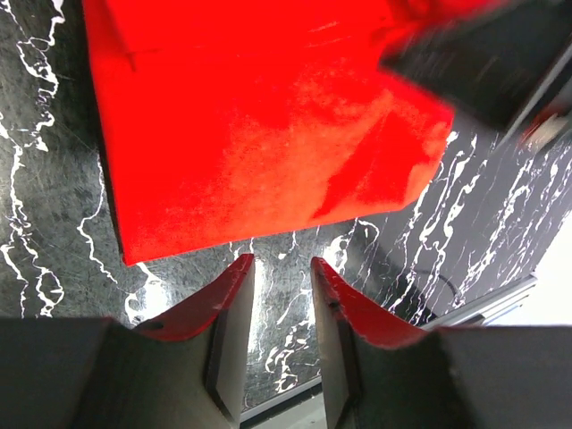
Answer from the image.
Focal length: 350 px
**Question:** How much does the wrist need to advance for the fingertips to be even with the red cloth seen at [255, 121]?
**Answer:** approximately 7.9 cm

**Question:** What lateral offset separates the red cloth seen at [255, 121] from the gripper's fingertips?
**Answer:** left: 1.6 cm

